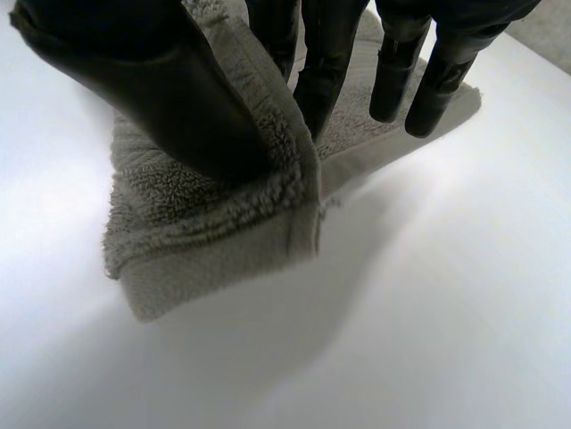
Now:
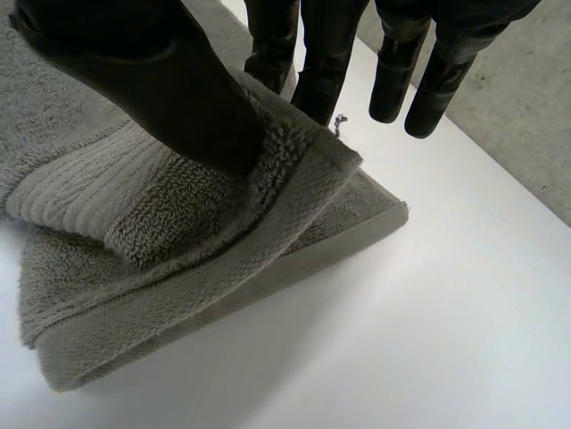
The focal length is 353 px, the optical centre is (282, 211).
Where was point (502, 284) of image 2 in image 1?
out of view
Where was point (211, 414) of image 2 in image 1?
[359, 347]
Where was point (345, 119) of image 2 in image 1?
hidden
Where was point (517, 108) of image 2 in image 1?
out of view
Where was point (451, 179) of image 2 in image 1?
[534, 101]
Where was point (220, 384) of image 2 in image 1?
[361, 319]
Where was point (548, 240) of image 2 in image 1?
out of view
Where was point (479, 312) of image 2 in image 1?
out of view
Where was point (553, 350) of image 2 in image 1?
out of view
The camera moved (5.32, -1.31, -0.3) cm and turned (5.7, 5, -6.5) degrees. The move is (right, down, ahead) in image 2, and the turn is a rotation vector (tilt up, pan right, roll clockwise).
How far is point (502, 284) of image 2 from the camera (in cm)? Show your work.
In image 1: out of view, so can't triangulate
Depth by eye ~ 34.4 cm
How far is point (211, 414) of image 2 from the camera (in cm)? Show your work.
In image 1: (359, 347)
Lens distortion: small
With the camera's turn undone = (359, 347) rotated by (-5.7, -5, 6.5) degrees = (312, 393)
Shift in x = 312 - 211 = 101 px
Pixels from centre = 312 - 282 = 30 px
Depth = (focal length * move right - pixels from centre * move ahead) / shift = (353 * 5.32 - 30 * (-0.3)) / 101 = (1877.96 - (-9)) / 101 = 1886.96 / 101 = 18.7 cm
